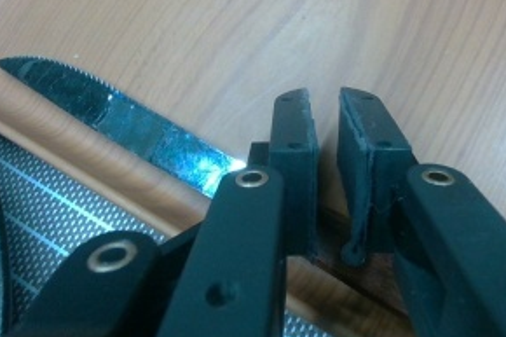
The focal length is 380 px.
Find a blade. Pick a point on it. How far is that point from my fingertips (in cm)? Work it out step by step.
Where the fingertips would meet: at (320, 130), depth ≈ 10.8 cm
Blade: at (166, 145), depth ≈ 11.7 cm
Forward = object depth - fingertip depth = 11.7 - 10.8 = 0.9 cm
Right of the fingertips ≈ -4.7 cm
Down from the fingertips ≈ 0.4 cm
Distance = √(forward² + right² + down²) = √(0.9² + (-4.7)² + 0.4²) = 4.8 cm
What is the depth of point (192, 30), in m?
0.132
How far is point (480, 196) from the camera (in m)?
0.070
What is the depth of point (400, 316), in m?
0.089
